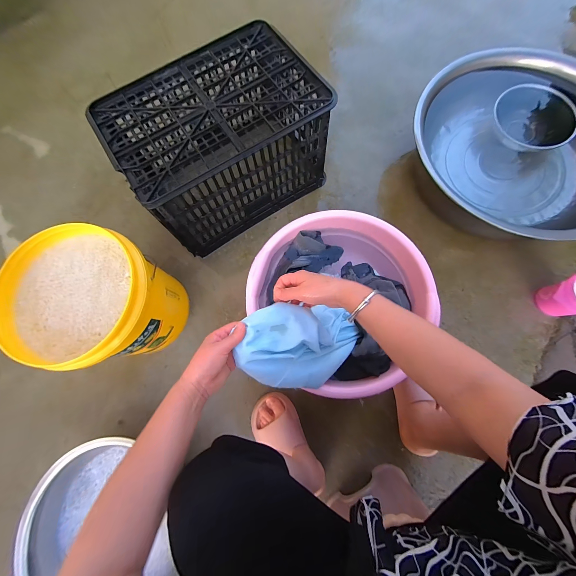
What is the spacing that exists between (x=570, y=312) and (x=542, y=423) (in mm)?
613

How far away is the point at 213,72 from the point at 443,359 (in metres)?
0.78

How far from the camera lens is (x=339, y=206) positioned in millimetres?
730

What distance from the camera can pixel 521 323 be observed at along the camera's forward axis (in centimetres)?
63.6

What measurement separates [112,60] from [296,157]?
0.88 m

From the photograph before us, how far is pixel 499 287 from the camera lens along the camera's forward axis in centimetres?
66.7

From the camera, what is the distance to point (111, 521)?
23.5 centimetres

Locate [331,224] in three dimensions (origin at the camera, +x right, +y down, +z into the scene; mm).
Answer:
(100, -146, 560)

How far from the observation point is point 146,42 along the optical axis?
918mm

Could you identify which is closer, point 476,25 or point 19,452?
point 19,452

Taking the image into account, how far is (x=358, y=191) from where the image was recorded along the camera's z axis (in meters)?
0.75

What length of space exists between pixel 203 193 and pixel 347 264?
1.193 feet

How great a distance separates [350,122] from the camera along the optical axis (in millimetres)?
798

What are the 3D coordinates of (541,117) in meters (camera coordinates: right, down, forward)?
(0.698, -0.470, 0.671)

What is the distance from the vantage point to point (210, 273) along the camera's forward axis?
27.51 inches

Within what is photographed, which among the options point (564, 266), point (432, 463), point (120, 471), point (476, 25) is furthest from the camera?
point (476, 25)

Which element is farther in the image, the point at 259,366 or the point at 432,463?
the point at 432,463

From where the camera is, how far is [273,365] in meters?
0.39

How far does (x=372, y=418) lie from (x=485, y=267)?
51.3cm

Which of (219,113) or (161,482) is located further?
(219,113)

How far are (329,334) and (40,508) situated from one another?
0.69 m

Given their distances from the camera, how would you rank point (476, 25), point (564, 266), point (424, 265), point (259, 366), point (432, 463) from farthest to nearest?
point (476, 25), point (564, 266), point (432, 463), point (424, 265), point (259, 366)

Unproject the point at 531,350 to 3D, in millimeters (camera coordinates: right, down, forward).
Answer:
(623, 161, 623)
